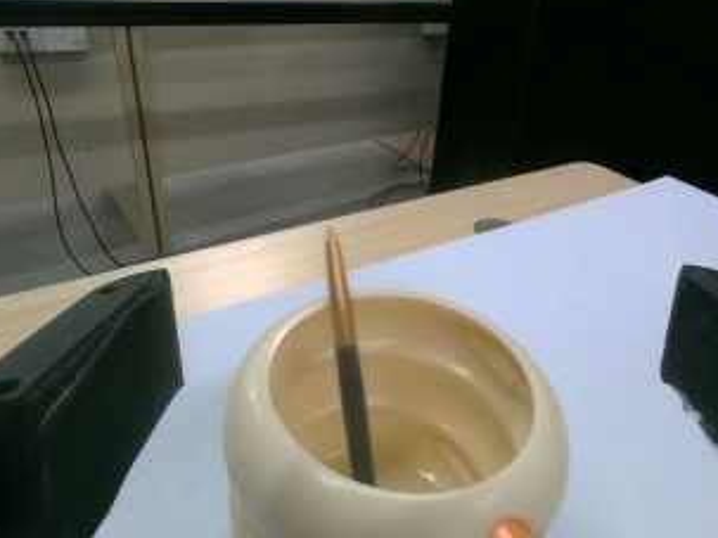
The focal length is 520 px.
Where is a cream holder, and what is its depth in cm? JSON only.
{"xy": [468, 437], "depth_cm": 19.5}
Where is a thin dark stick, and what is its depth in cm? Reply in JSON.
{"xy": [347, 354], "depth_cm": 16.8}
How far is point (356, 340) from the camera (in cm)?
17.2
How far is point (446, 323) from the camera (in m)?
0.183
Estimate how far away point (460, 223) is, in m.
0.484
